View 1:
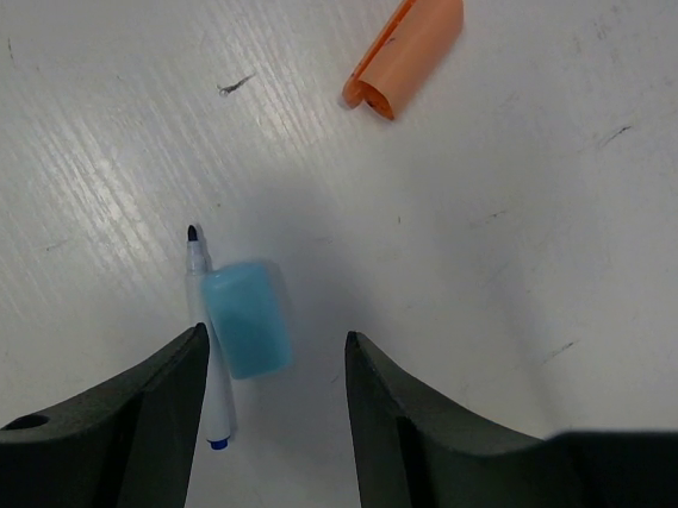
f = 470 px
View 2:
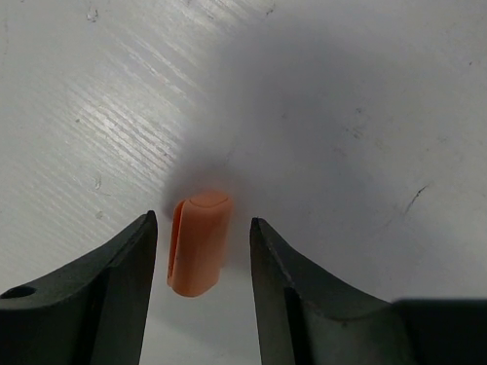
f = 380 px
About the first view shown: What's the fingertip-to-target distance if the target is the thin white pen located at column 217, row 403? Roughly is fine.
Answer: Roughly 6 centimeters
